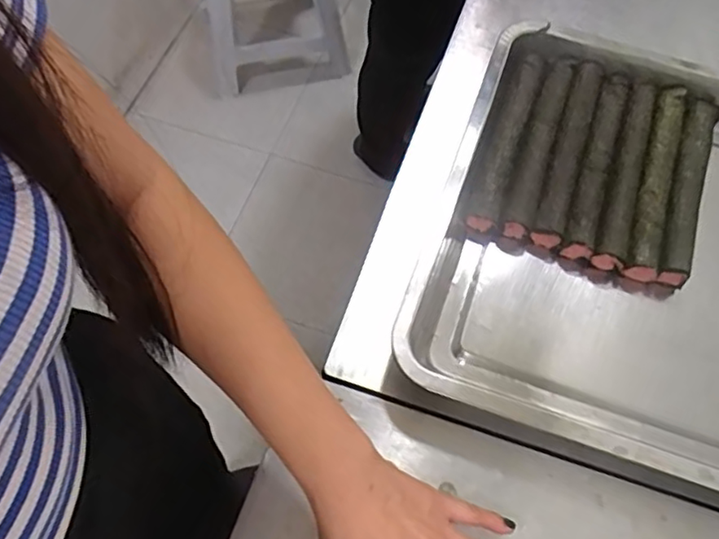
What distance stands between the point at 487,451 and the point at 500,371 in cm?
6.5

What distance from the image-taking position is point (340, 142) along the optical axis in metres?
1.525

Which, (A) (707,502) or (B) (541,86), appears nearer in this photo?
(A) (707,502)

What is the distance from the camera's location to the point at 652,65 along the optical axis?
57.4cm

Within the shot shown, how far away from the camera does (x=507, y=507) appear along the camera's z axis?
0.455 m

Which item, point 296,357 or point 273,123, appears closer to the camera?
point 296,357

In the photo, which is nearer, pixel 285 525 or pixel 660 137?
pixel 285 525

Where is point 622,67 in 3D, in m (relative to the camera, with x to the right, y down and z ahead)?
(0.252, -0.194, 0.580)

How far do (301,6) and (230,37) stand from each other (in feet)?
0.897

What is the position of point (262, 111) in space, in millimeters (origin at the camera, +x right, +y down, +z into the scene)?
(-250, -410, 1602)

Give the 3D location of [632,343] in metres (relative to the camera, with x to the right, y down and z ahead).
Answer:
(0.230, 0.062, 0.512)

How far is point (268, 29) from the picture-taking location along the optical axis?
175.6 cm

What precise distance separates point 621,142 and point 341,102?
108.9cm

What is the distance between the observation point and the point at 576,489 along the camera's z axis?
45.8cm

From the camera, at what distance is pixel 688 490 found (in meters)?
0.454

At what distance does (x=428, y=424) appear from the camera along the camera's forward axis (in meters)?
0.478

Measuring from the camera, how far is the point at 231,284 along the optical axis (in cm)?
36.6

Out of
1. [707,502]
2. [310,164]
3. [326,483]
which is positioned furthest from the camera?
[310,164]

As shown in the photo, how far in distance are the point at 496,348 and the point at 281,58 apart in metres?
1.325

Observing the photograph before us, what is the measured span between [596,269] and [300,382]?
303mm

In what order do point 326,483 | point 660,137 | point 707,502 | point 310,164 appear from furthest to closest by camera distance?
point 310,164 → point 660,137 → point 707,502 → point 326,483

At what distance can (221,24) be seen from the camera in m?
1.455

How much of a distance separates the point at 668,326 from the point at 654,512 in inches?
6.06
